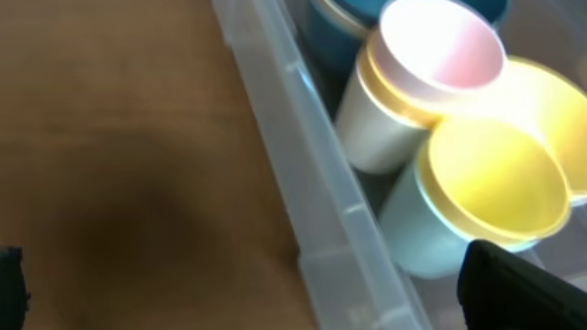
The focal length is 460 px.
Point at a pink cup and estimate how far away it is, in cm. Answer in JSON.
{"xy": [437, 48], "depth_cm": 27.7}
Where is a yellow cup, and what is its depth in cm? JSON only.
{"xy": [534, 100], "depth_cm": 36.9}
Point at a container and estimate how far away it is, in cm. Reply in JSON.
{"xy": [582, 25], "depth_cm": 34.6}
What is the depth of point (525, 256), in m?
0.330
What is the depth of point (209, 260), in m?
0.304
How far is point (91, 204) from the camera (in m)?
0.315
